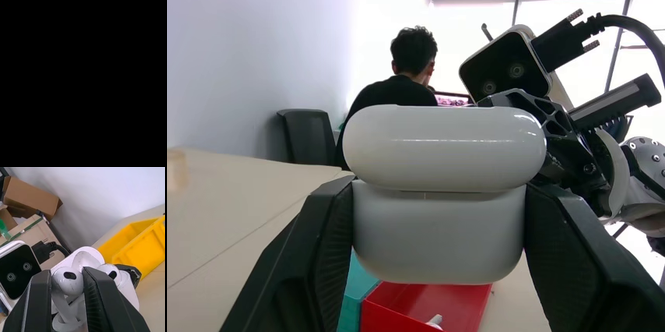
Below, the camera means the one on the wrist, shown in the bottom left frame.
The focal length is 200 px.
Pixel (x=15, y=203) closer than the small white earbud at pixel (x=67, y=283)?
no
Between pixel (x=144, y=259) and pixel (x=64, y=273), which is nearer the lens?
pixel (x=64, y=273)
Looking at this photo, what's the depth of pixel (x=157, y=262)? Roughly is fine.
42 cm
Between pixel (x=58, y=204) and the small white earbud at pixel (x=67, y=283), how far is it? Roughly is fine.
117 cm
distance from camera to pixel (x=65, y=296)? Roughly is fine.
10 cm
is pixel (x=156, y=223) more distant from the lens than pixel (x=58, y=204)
no
